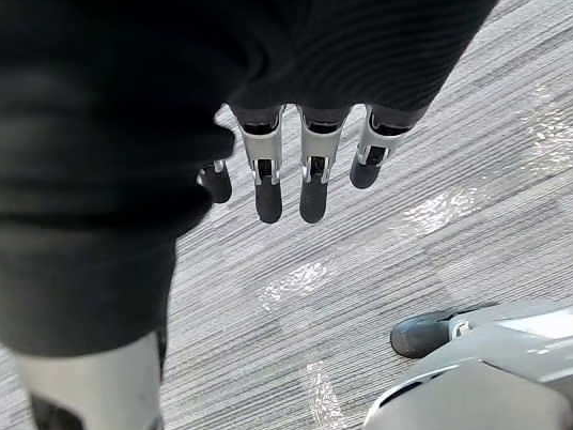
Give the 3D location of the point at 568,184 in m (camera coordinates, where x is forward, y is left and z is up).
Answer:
(0.474, -0.426, 0.046)

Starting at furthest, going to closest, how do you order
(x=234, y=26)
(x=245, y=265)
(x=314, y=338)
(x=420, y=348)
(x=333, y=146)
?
(x=245, y=265)
(x=314, y=338)
(x=420, y=348)
(x=333, y=146)
(x=234, y=26)

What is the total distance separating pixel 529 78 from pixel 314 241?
1.470ft

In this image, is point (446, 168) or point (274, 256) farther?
point (274, 256)

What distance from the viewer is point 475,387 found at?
12.3cm

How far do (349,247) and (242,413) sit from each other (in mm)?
372

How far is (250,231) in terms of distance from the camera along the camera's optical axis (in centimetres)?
66.0

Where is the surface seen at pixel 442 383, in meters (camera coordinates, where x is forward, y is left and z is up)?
(0.134, -0.068, -0.073)

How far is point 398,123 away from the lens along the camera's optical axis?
107 mm

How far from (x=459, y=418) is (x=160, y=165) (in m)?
0.13

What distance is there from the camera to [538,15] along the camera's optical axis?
542mm

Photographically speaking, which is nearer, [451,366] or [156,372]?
[156,372]

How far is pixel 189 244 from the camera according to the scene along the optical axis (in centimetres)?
72.1

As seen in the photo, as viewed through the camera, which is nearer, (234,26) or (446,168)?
(234,26)

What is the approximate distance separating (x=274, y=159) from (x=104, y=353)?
0.331ft

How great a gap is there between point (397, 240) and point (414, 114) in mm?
478

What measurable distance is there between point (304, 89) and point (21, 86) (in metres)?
0.04

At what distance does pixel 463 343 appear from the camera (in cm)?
21.3

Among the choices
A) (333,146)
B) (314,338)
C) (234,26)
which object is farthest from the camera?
(314,338)

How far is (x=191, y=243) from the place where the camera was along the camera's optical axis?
720 millimetres

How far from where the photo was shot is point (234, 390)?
0.61 m

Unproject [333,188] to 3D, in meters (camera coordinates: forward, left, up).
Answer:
(0.608, -0.088, 0.049)

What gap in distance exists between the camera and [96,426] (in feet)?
0.17
